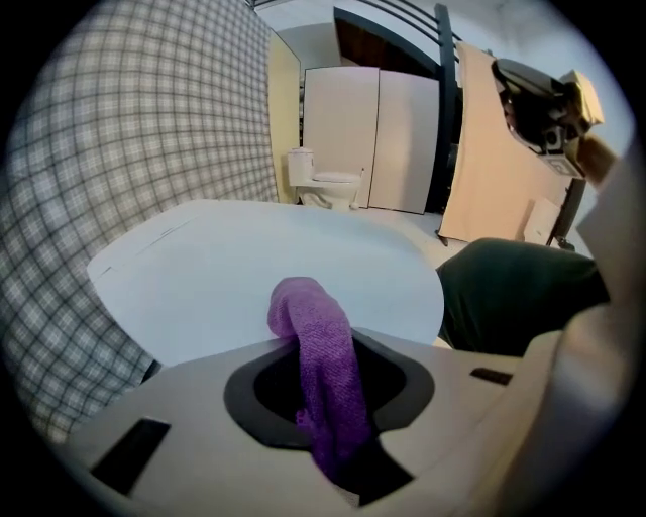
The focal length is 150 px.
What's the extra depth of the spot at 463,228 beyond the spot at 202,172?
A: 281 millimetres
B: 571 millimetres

B

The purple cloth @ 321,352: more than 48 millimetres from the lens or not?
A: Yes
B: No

A

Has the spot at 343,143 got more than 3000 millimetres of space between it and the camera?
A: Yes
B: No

B

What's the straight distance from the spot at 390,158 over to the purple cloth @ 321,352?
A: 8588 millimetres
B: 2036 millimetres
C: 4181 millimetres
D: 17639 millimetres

B

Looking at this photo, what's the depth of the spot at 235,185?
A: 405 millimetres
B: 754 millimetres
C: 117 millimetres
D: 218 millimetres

B

